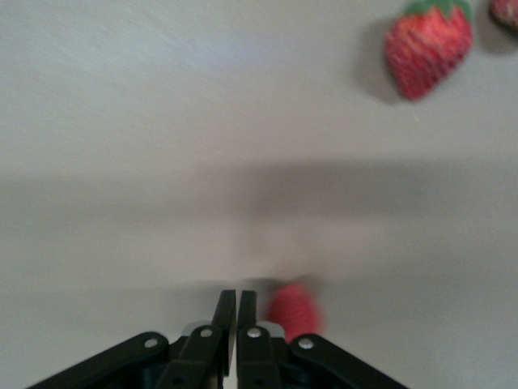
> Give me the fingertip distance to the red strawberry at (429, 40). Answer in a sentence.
The gap is 148 mm.
